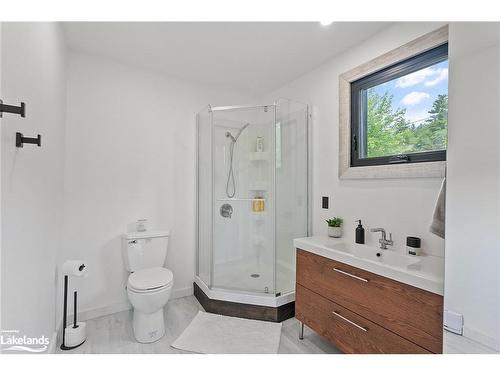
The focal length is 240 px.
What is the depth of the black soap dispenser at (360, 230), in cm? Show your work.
Edge pixels: (360, 219), (360, 244)
True span ≈ 19.7 cm
Span in pixels = 244 - 219 = 25 px
Depth = focal length * true span / span in pixels = 240 * 19.7 / 25 = 189.1 cm
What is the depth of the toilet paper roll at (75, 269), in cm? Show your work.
Edge pixels: (62, 268), (86, 268)
True span ≈ 17.6 cm
Span in pixels = 86 - 62 = 24 px
Depth = focal length * true span / span in pixels = 240 * 17.6 / 24 = 176.0 cm
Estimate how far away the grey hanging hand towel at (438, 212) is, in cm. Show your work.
Edge pixels: (444, 177), (442, 238)
True span ≈ 34.0 cm
Span in pixels = sqrt((444 - 442)^2 + (238 - 177)^2) = 61 px
Depth = focal length * true span / span in pixels = 240 * 34.0 / 61 = 133.8 cm
